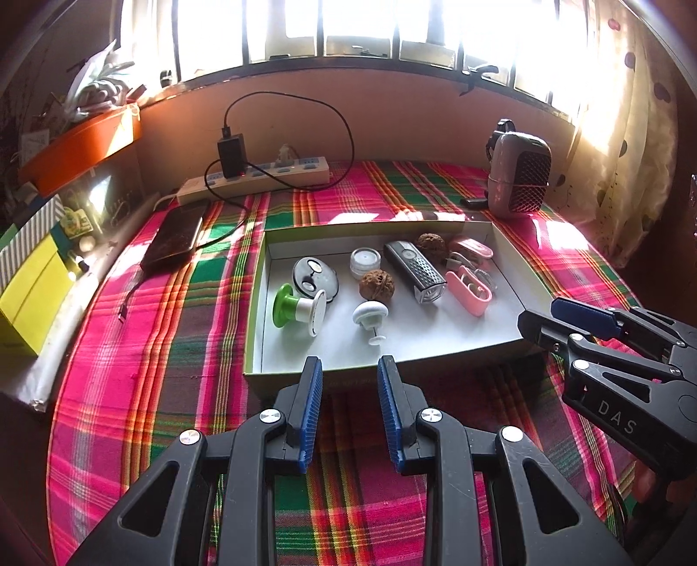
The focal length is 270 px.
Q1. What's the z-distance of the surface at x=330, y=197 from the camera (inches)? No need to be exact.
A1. approximately 14 inches

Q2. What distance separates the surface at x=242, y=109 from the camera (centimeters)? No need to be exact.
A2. approximately 38 centimeters

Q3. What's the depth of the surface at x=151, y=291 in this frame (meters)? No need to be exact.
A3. approximately 0.23 meters

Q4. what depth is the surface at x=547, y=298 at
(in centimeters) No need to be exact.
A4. approximately 19 centimeters

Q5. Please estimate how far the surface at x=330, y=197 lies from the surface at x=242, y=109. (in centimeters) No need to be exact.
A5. approximately 27 centimeters

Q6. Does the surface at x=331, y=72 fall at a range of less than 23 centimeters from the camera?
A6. no

